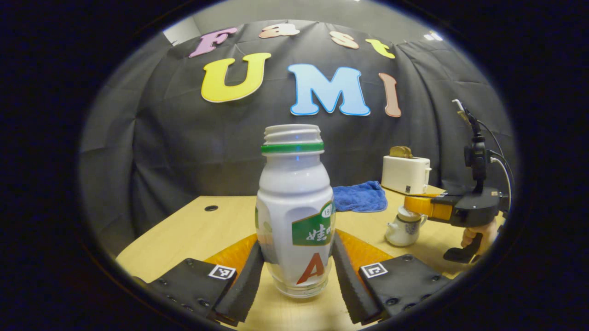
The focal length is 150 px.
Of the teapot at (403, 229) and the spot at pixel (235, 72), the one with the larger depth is the spot at pixel (235, 72).
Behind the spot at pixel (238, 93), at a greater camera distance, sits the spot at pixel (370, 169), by 11.4 centimetres.
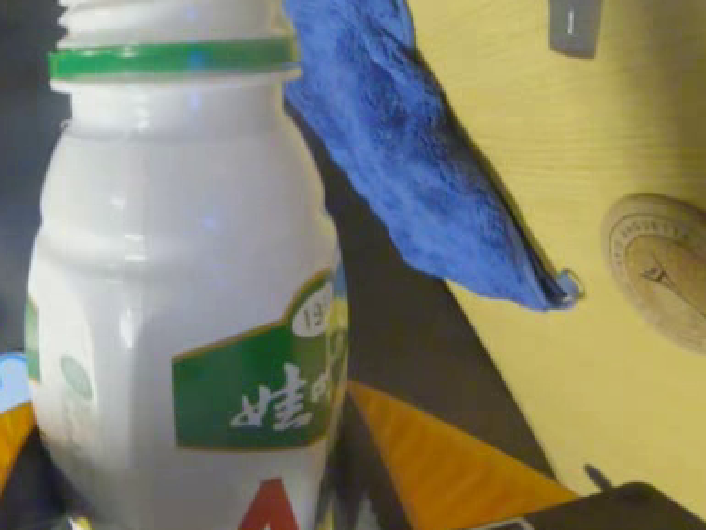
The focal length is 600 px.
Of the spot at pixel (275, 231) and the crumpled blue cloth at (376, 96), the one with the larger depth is the crumpled blue cloth at (376, 96).
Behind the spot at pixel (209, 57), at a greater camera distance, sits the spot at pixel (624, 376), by 34.4 centimetres.
